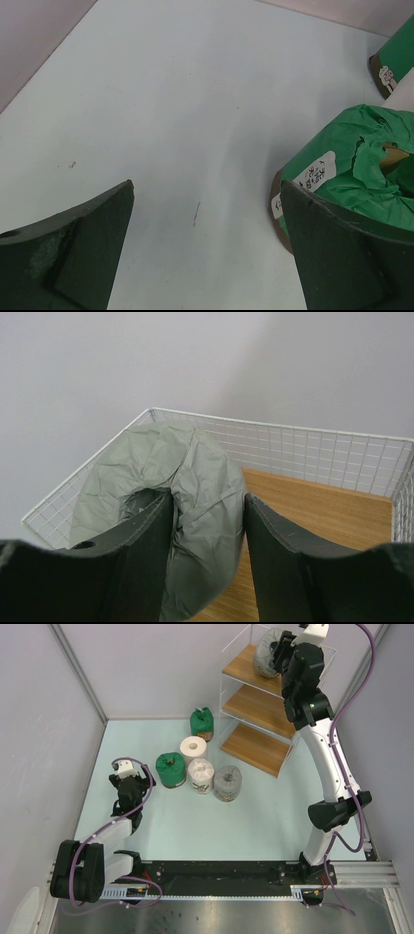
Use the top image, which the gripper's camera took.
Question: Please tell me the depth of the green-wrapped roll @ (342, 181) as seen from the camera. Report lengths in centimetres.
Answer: About 15.6 cm

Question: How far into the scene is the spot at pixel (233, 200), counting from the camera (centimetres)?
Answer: About 26.4 cm

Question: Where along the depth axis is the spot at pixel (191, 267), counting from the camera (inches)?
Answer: About 9.1 in

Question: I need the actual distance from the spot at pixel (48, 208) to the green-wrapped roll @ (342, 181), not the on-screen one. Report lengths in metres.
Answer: About 0.254 m

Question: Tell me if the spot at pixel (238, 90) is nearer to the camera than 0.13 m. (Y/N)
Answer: N

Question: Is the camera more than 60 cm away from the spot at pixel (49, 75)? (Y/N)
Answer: N

